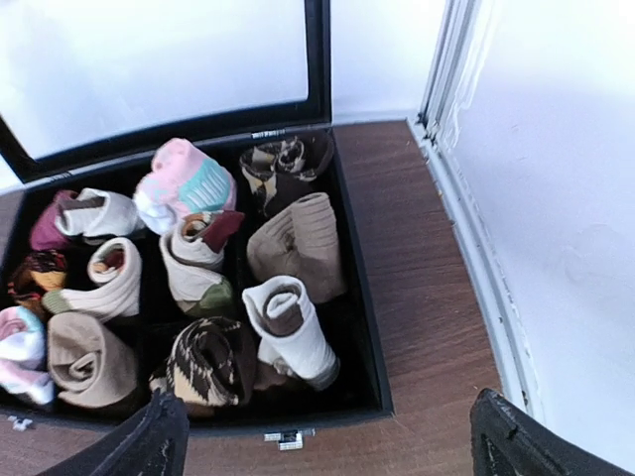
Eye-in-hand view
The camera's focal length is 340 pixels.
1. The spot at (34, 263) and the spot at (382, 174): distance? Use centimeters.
~36.5 cm
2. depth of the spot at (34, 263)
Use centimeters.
~22.2 cm
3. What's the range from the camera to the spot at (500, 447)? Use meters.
~0.072 m
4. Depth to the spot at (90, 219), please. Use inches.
~9.9 in
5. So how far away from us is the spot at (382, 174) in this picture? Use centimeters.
~36.6 cm
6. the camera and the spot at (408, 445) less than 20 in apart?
Yes
